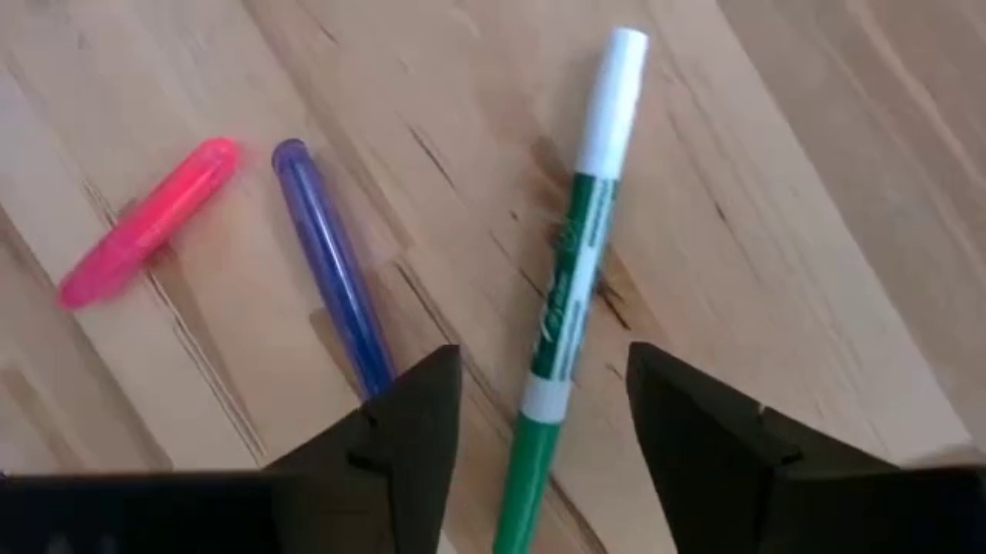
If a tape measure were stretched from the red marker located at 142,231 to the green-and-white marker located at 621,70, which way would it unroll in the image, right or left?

right

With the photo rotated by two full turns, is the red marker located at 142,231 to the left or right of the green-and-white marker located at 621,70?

left

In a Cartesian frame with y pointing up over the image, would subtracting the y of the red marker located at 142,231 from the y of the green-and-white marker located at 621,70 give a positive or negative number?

positive

